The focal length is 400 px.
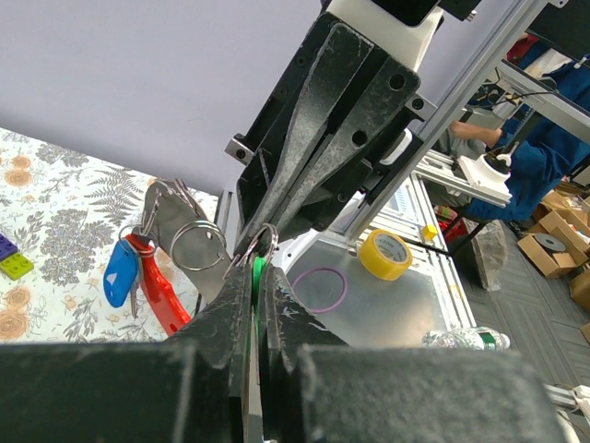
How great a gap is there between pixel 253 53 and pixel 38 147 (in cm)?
43.3

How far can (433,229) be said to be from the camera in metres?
1.042

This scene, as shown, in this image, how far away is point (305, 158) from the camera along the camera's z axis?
18.3 cm

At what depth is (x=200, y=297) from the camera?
0.631 m

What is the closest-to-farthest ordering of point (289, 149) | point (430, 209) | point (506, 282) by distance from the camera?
point (289, 149), point (430, 209), point (506, 282)

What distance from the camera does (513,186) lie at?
56.49 inches

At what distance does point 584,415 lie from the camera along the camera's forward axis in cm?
78.7

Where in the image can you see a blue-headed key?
(122, 271)

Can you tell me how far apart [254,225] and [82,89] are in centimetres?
66.6

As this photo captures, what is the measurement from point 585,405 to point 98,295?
0.905m

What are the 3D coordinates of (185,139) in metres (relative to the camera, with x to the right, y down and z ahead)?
(-0.211, -0.157, 0.750)

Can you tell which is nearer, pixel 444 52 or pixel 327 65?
pixel 327 65

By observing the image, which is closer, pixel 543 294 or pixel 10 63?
pixel 10 63

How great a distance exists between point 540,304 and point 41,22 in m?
3.032

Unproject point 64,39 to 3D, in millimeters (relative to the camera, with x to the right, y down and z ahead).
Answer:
(-377, -297, 618)

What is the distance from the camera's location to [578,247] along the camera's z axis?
3046 millimetres

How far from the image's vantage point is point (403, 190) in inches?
45.52

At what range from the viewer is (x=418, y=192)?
1.189 meters
